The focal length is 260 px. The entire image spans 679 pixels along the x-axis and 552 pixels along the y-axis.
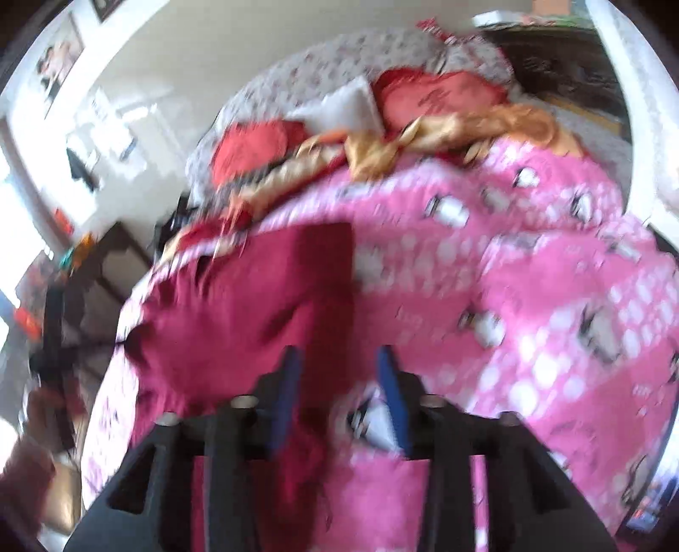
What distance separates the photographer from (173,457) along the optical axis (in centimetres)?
4.9

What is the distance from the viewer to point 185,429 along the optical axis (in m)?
0.064

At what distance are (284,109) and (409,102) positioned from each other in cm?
41.1

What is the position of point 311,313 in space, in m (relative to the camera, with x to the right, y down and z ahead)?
(-0.022, 0.021, 0.196)

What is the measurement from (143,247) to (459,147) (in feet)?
6.611

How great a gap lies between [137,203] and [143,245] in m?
0.349

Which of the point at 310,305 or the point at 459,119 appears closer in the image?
the point at 310,305

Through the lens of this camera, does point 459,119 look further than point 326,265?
Yes

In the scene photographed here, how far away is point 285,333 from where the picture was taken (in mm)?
207

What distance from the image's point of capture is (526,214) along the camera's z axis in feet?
0.871

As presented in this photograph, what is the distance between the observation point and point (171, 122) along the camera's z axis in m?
0.967

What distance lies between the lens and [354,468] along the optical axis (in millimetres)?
152

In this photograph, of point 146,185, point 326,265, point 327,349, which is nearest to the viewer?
point 327,349

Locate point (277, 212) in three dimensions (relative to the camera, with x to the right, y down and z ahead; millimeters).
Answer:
(-96, -111, 378)

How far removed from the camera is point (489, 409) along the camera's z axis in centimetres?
14.2

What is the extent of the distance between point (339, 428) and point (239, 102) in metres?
1.018

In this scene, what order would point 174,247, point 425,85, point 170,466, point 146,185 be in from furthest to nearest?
1. point 146,185
2. point 425,85
3. point 174,247
4. point 170,466

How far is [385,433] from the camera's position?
0.528ft

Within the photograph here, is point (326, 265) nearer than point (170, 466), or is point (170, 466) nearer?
point (170, 466)

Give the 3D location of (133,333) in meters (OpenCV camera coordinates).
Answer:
(-0.299, 0.069, 0.285)

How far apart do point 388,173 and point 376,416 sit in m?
0.290

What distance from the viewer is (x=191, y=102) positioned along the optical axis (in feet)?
2.991

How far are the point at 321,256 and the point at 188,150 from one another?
1.388 meters
